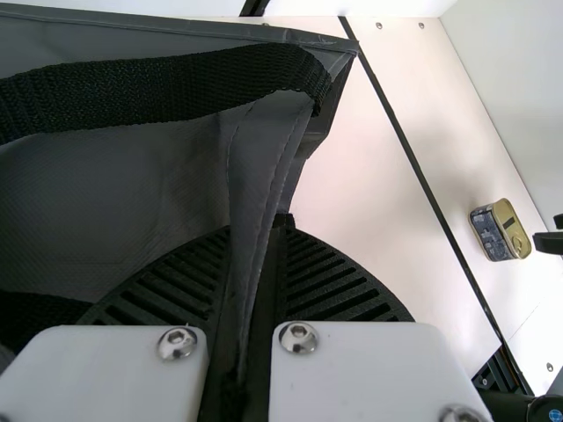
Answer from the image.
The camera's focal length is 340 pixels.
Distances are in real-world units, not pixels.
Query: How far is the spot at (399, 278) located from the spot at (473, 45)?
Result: 54.7 cm
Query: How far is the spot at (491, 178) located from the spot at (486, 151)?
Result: 5.7 cm
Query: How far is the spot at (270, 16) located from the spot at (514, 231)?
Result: 51.1 cm
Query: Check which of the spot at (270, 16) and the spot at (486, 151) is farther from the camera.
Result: The spot at (486, 151)
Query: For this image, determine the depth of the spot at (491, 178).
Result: 65.3 cm
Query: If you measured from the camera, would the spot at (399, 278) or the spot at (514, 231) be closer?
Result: The spot at (399, 278)
